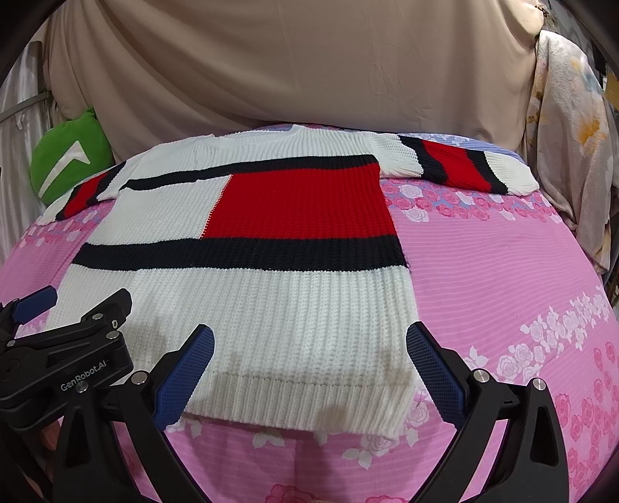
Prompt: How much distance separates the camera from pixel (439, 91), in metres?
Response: 0.502 m

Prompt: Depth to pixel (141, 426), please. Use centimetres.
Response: 4.4 cm

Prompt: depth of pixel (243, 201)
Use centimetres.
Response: 40.0 cm

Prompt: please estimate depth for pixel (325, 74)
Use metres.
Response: 0.505 m

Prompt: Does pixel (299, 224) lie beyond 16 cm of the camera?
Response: yes

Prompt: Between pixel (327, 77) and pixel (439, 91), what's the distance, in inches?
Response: 13.5 in

